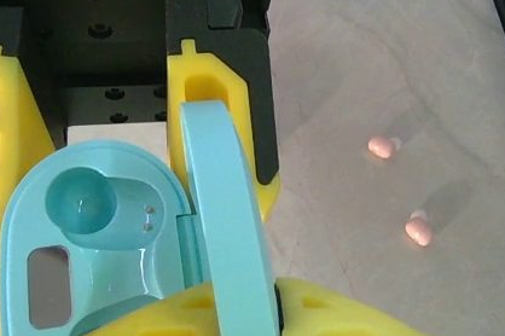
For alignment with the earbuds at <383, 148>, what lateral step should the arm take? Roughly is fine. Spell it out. Right eleven centimetres
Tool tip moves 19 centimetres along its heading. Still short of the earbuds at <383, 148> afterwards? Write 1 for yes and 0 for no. 1
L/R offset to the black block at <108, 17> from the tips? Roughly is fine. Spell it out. Left four centimetres
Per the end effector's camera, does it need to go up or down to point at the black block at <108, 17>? Up
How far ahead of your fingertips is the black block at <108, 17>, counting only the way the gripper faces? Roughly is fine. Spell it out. Six centimetres
